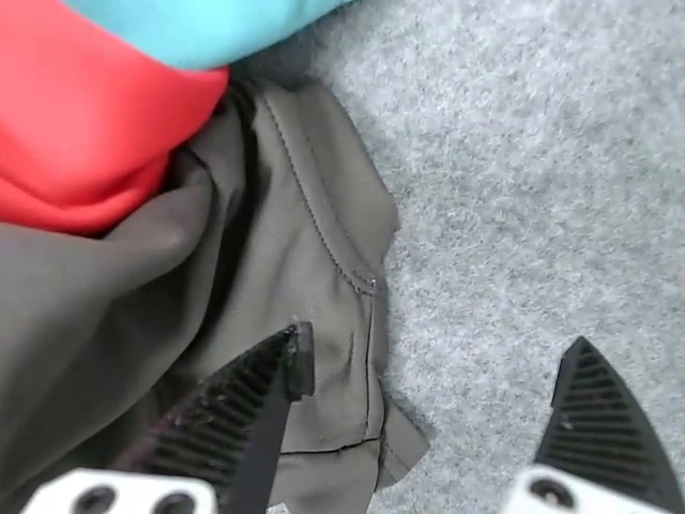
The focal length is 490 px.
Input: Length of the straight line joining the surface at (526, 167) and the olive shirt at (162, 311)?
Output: 11.5cm
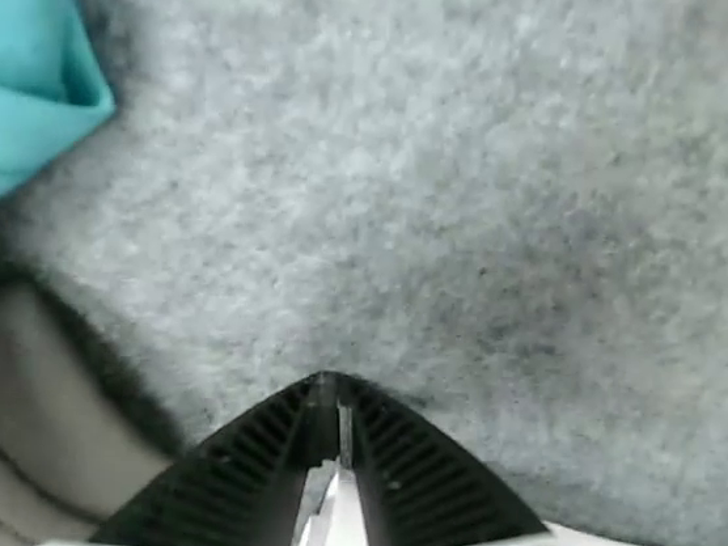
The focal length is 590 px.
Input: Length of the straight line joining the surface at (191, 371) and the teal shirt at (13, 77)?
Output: 6.1cm
